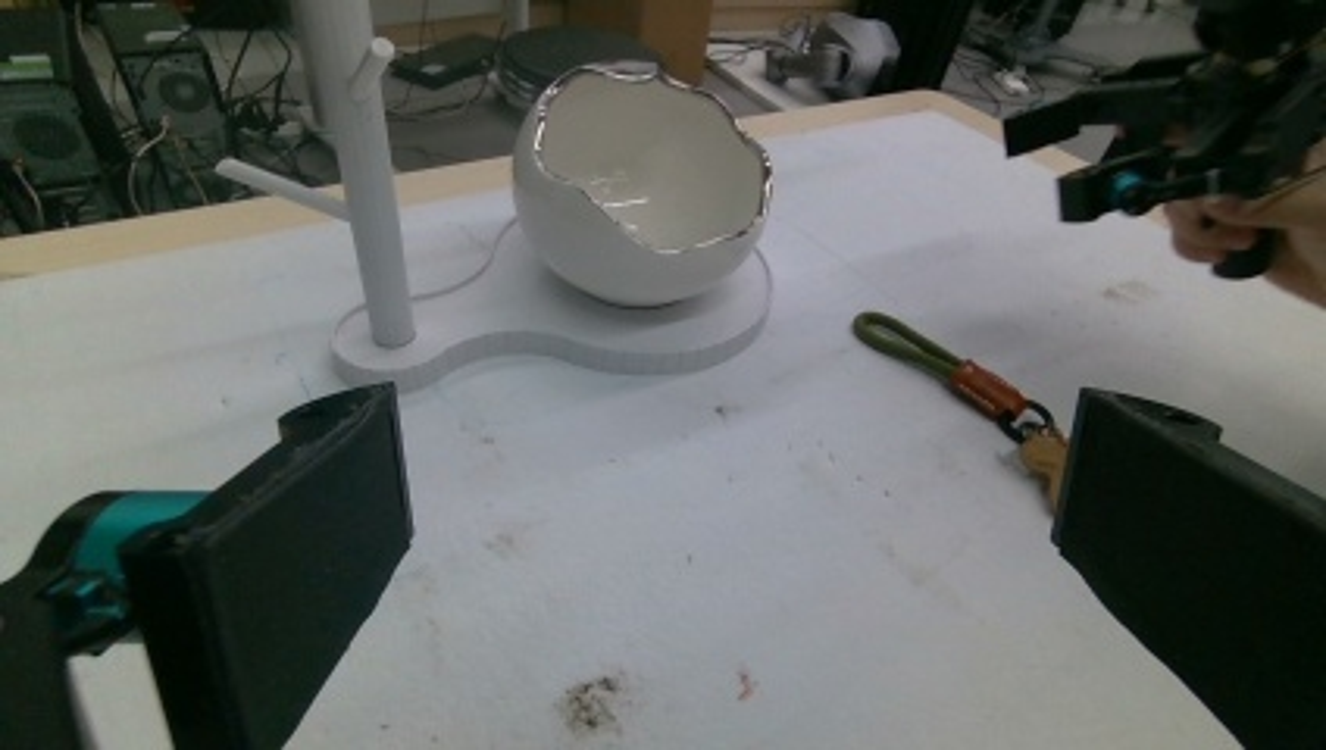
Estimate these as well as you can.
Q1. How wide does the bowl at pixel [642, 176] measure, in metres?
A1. 0.13 m

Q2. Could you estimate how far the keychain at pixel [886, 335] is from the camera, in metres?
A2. 0.40 m

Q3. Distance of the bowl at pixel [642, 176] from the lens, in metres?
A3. 0.40 m

